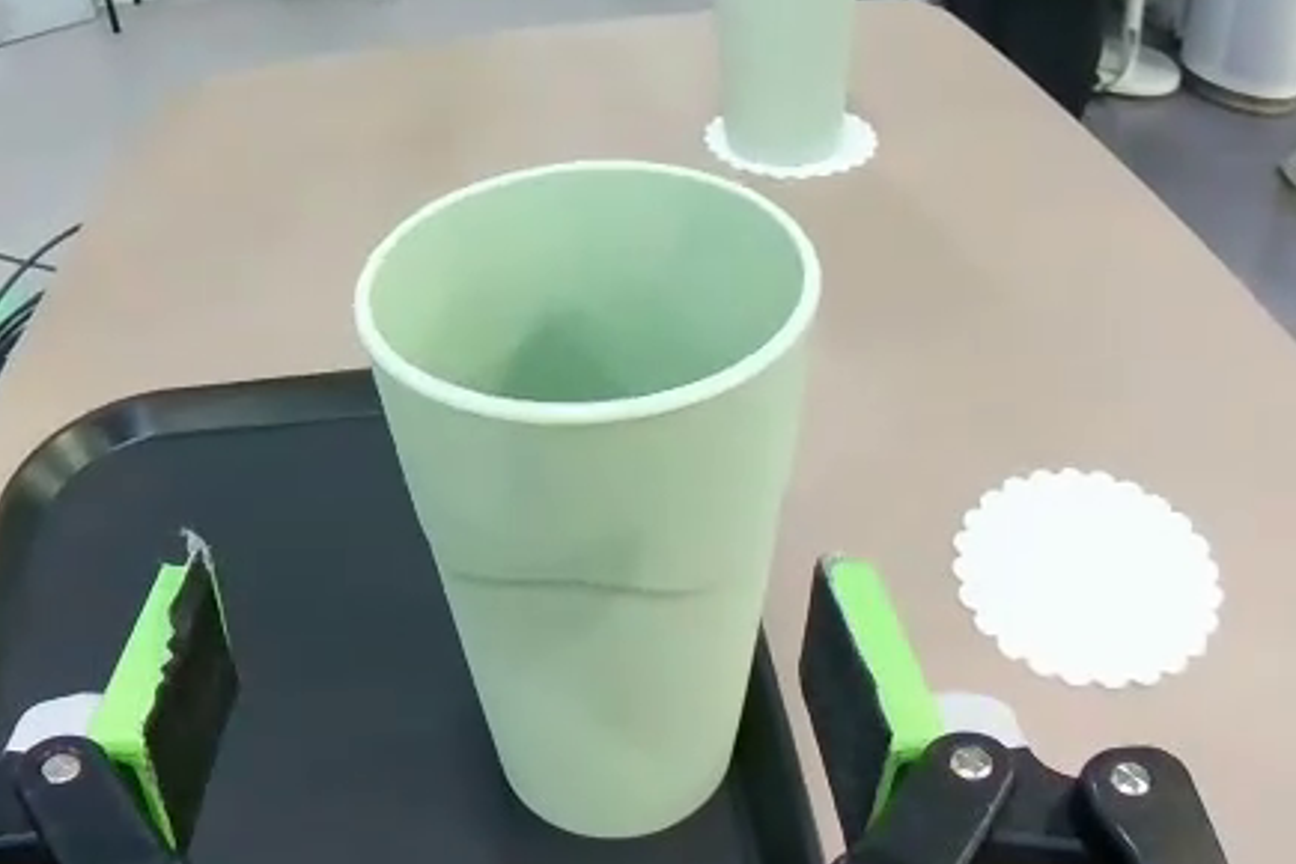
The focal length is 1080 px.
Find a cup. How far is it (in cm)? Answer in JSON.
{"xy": [588, 472], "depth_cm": 17.0}
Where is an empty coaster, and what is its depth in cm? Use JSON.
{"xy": [1085, 573], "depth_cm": 31.0}
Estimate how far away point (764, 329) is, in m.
0.215
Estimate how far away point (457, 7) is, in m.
3.460
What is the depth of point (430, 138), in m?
0.620
